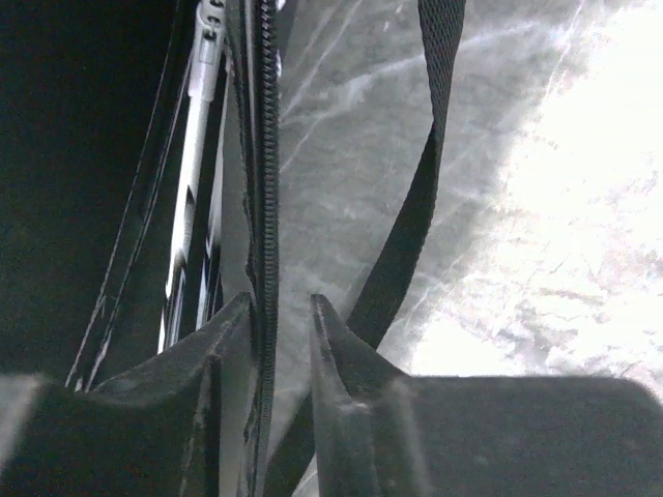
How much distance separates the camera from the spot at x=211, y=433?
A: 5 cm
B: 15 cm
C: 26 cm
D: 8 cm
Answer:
D
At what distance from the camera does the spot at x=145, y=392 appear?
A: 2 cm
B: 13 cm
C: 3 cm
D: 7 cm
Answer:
D
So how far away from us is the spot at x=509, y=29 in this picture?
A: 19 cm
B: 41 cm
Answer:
A
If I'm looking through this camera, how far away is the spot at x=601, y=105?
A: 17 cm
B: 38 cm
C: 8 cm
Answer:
A
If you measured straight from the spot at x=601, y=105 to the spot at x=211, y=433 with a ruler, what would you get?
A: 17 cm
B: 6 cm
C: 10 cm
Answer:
A
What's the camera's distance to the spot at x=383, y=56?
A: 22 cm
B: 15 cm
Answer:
A
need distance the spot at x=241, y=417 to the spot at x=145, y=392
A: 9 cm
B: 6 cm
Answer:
B
